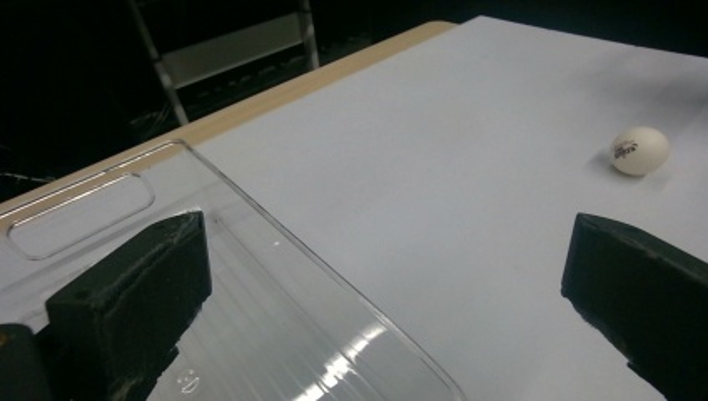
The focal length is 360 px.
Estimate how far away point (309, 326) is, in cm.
23.2
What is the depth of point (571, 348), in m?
0.210
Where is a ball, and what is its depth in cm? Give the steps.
Position in the image: (640, 151)
Edges: (640, 127), (640, 176)
Size in the image = 176 − 127 = 49 px
Real size ≈ 4.0 cm
Distance from the camera = focal length × real size ÷ size in the image = 360 × 4.0 ÷ 49 = 29.4 cm
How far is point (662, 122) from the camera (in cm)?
37.0
